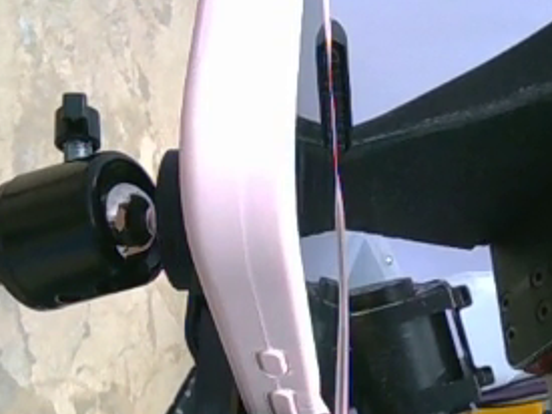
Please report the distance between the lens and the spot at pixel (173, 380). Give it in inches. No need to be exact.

Close to 20 inches.

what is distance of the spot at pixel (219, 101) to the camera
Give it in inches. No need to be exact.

3 inches, roughly.

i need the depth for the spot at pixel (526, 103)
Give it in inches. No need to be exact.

The camera is 7 inches from the spot at pixel (526, 103).

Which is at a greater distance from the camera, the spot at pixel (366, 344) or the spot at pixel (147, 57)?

The spot at pixel (147, 57) is the farther one.

